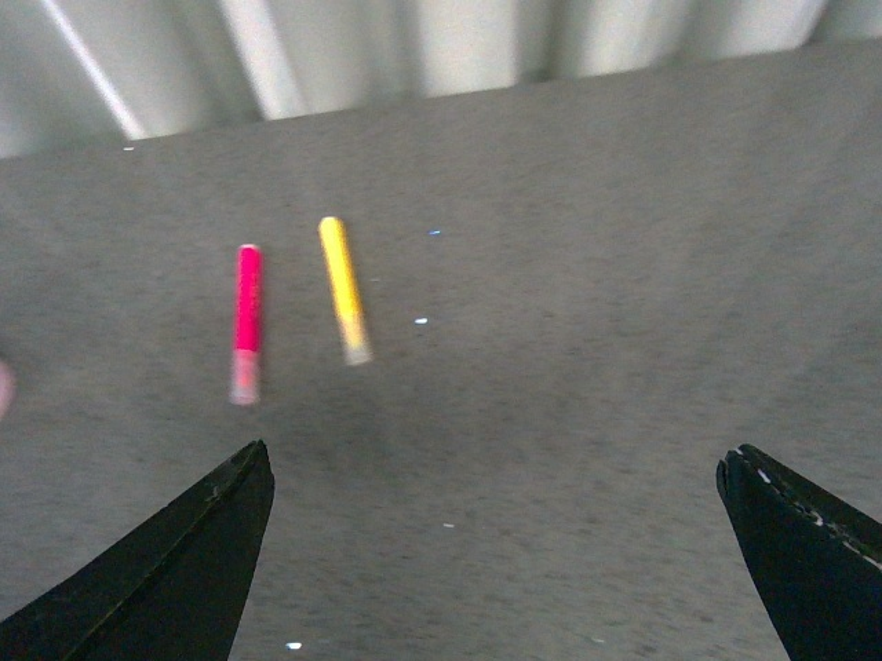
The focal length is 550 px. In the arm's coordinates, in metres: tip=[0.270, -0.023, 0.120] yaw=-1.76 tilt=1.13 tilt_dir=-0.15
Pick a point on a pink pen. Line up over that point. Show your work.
Pink pen: at (245, 321)
Going straight down, the gripper lands at: (483, 623)
Error right in the picture ≈ -0.164 m
Error up in the picture ≈ 0.191 m
Picture right, in the arm's axes = (cos(yaw), sin(yaw)) = (cos(-1.76), sin(-1.76)) = (-0.188, -0.982)
Picture up, in the arm's axes = (-sin(yaw), cos(yaw)) = (0.982, -0.188)
Move = error right × picture right + error up × picture up = -0.164 × (-0.188, -0.982) + 0.191 × (0.982, -0.188) = (0.218, 0.125) m
Target = tip + move = (0.270, -0.023) + (0.218, 0.125) = (0.488, 0.102) m
Distance to move = √(0.218² + 0.125²) = 0.251 m
Lined up already (within 0.02 m)? 0.251 ≥ 0.02, so no
